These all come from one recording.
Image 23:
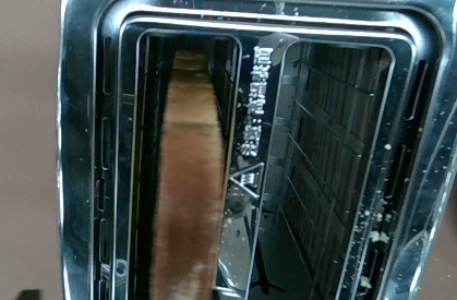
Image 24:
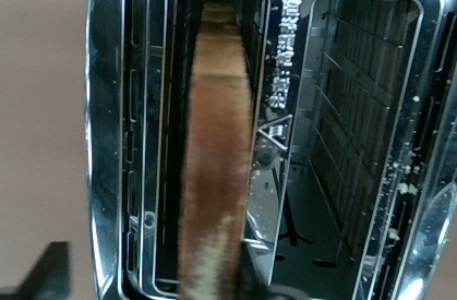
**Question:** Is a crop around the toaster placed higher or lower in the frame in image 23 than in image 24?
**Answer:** lower

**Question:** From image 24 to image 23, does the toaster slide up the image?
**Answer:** no

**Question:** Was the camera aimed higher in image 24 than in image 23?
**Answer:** no

